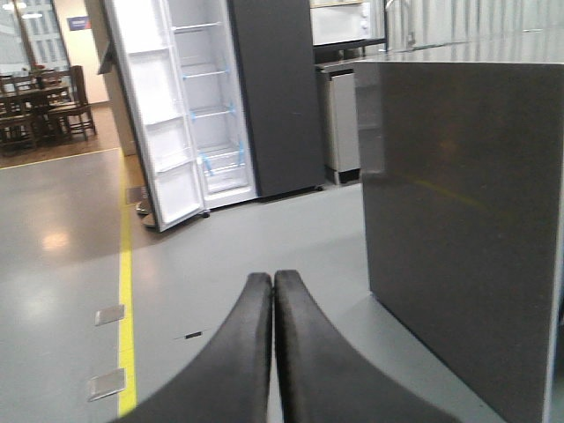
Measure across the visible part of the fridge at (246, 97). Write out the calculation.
Real size ≈ 115.3 cm
Edges: (128, 116), (314, 87)
Apparent size = √((314 - 128)² + (116 - 87)²) = 188 px
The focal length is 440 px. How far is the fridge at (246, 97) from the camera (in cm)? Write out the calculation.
Distance from the camera = focal length × real size / apparent size = 440 × 115.3 / 188 = 269.9 cm
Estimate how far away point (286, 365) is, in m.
0.084
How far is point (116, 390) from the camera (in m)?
1.433
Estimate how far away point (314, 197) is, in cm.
284.9
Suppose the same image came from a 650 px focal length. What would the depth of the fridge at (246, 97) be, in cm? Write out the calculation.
Distance from the camera = focal length × real size / apparent size = 650 × 115.3 / 188 = 398.6 cm
